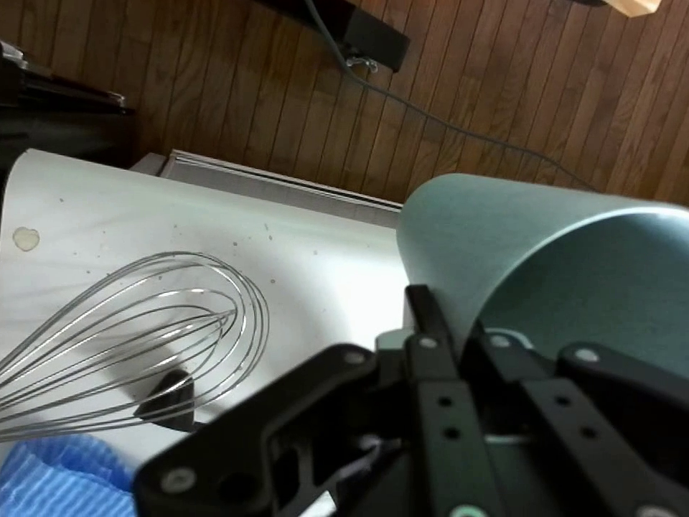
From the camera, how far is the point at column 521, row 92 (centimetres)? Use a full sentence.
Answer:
In this image, the depth of the point at column 521, row 92 is roughly 132.0 cm.
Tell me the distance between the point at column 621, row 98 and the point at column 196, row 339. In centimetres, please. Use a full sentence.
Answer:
The segment joining the point at column 621, row 98 and the point at column 196, row 339 has a length of 143.5 cm.
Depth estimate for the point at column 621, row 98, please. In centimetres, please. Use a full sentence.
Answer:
The point at column 621, row 98 is at a depth of 139.2 cm.
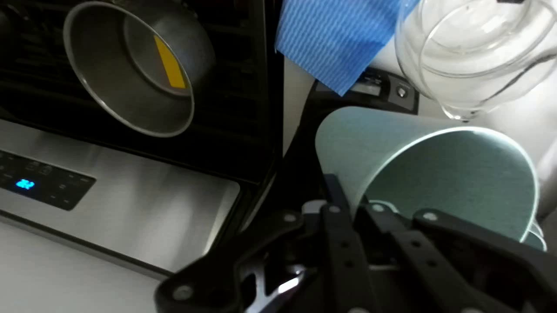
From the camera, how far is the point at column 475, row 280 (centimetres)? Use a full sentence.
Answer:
In this image, the depth of the point at column 475, row 280 is roughly 10.4 cm.
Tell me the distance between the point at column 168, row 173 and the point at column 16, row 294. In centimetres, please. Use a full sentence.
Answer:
The segment joining the point at column 168, row 173 and the point at column 16, row 294 has a length of 30.1 cm.
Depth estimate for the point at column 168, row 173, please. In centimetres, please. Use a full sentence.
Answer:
The point at column 168, row 173 is at a depth of 57.9 cm.
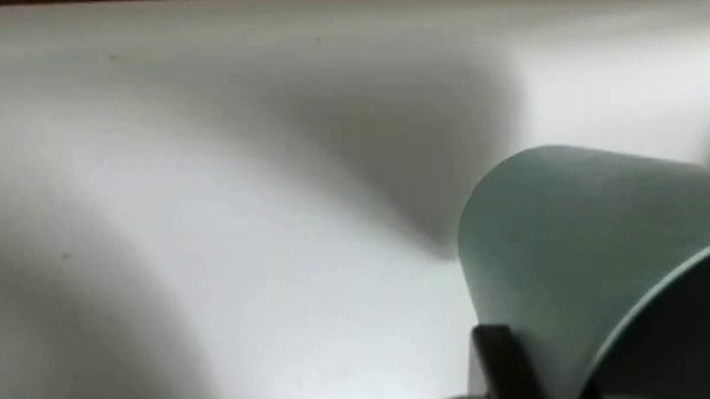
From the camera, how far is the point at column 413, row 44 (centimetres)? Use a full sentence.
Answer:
In this image, the depth of the point at column 413, row 44 is roughly 24.6 cm.
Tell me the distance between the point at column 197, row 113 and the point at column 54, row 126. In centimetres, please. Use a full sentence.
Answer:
The segment joining the point at column 197, row 113 and the point at column 54, row 126 has a length of 3.5 cm.
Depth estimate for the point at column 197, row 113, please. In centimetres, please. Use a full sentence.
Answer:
The point at column 197, row 113 is at a depth of 21.7 cm.
